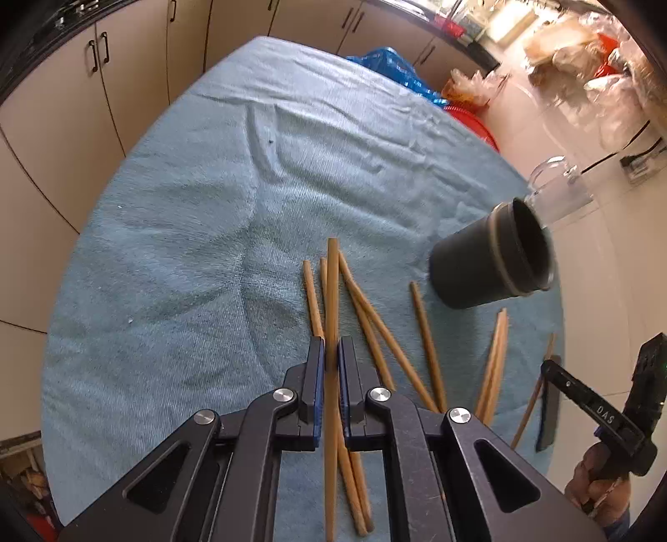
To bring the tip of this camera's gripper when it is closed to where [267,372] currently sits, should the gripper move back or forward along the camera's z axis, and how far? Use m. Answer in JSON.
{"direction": "forward", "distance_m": 0.028}

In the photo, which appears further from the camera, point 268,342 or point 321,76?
point 321,76

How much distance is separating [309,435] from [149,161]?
0.23m

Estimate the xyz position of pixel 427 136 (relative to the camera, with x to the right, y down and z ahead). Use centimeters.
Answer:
(14.0, -20.8, 31.7)

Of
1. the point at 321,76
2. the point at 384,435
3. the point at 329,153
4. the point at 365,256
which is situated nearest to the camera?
the point at 384,435

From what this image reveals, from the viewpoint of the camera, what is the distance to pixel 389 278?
215 millimetres

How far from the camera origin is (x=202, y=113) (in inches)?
7.73

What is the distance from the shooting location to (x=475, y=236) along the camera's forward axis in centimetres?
18.4

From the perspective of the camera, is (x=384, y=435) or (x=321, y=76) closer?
(x=384, y=435)

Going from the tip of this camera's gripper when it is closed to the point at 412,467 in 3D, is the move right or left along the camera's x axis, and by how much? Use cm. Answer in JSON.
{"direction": "right", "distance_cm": 1.8}

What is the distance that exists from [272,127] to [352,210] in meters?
0.12

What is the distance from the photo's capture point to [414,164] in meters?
0.28

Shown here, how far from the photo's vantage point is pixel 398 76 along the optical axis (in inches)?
21.90

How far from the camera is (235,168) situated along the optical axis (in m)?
0.19

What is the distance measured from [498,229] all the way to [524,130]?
902mm

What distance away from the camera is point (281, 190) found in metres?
0.20

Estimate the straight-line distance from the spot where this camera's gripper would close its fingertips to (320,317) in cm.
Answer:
5.1

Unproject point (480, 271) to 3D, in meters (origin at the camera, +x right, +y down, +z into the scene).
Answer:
(0.119, -0.005, 0.181)

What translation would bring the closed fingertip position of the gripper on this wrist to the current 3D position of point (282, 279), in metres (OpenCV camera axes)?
(-0.035, -0.034, 0.050)

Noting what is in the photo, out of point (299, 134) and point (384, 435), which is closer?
point (384, 435)

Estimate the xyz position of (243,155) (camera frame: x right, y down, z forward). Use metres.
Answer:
(-0.078, -0.108, 0.199)

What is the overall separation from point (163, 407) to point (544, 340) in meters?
0.48

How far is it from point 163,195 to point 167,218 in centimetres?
2.3

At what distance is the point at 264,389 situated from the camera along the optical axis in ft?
0.51

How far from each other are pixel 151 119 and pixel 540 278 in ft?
4.66

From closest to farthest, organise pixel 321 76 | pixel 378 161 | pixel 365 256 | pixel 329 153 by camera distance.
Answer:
1. pixel 365 256
2. pixel 329 153
3. pixel 378 161
4. pixel 321 76

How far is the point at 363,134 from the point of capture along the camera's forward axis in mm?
263
